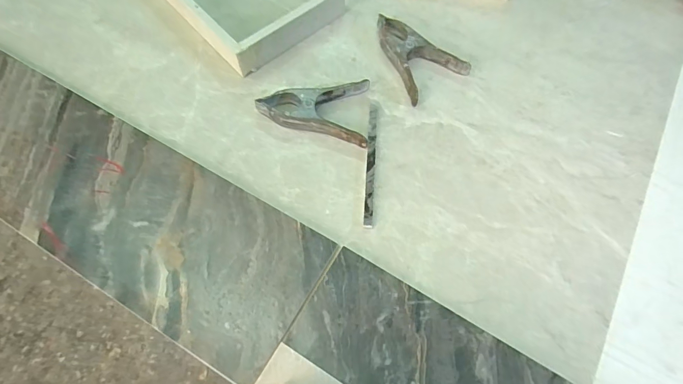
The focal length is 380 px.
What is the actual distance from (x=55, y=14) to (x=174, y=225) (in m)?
0.448

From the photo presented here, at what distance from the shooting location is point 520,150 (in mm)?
550

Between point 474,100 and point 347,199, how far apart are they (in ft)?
0.838

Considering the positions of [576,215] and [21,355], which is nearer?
[576,215]

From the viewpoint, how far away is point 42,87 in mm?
564

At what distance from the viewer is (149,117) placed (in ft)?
1.833

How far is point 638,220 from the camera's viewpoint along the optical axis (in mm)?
512

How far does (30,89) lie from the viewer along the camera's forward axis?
560 millimetres

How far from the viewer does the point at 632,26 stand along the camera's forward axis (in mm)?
655

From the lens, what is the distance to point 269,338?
437mm

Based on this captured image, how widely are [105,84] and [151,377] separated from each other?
1003mm

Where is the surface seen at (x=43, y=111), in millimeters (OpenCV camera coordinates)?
(-425, -115, 546)

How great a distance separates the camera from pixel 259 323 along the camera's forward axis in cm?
44.3

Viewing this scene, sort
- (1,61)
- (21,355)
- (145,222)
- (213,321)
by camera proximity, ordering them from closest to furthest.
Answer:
(213,321) < (145,222) < (1,61) < (21,355)

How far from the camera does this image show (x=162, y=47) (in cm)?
61.4

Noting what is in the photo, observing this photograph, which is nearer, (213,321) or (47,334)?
(213,321)

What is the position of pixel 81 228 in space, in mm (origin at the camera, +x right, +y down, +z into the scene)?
(-329, 46, 485)

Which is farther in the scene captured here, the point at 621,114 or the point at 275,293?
the point at 621,114

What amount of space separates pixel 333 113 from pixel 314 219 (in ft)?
0.545

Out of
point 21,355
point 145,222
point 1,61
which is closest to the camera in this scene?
point 145,222

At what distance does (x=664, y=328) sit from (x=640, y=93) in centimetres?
35.5

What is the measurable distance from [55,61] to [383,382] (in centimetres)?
65.8

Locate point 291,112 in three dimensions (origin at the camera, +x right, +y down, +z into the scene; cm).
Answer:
(-6.9, -11.0, 53.5)
